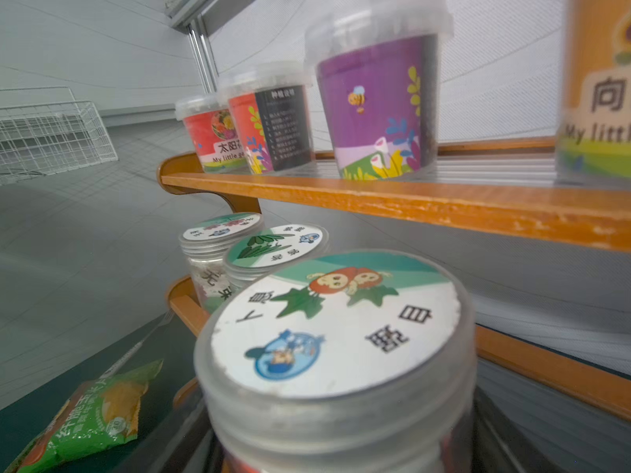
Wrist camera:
The direct distance between the orange-brown shelf near (x=434, y=205) and the seed container near (x=336, y=327) works out to 0.049 metres.
Depth comparison of the orange-brown shelf near (x=434, y=205) and pixel (x=159, y=194): the farther is pixel (x=159, y=194).
From the lens, the seed container near (x=336, y=327) is about 0.080 metres away.
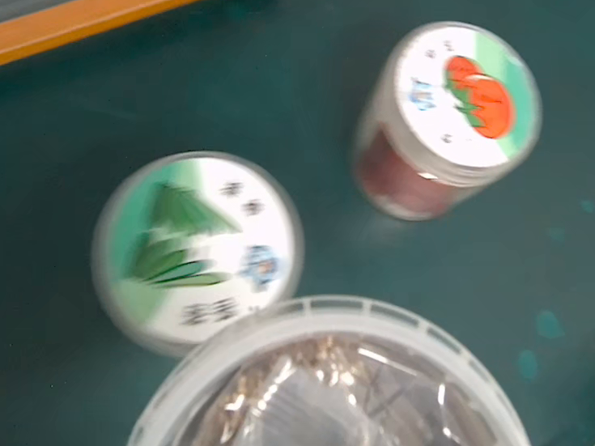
The direct distance between pixel (x=465, y=190) and the leaf-lidded jar near (x=197, y=248) works out to 0.145 metres.
Depth comparison of the leaf-lidded jar near (x=197, y=248) and pixel (x=503, y=299): the farther is pixel (x=503, y=299).
From the lens, pixel (x=320, y=124) is about 0.352 metres away.
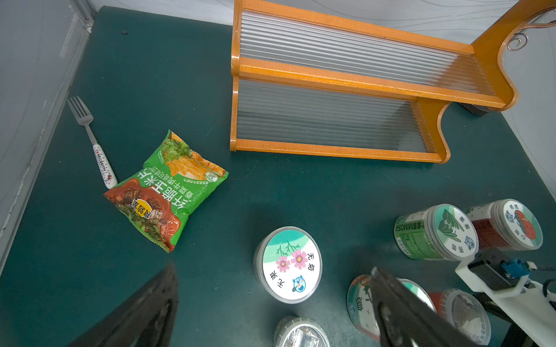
The direct distance between the flower-lidded jar near (x=287, y=264) and the orange-brown stepped shelf near (x=330, y=150) works out to 0.236 metres.
Depth comparison of the snack bag near (x=168, y=192) and the orange-brown stepped shelf near (x=330, y=150): the farther is the orange-brown stepped shelf.
From the lens, pixel (x=145, y=157) is about 0.344 metres away.
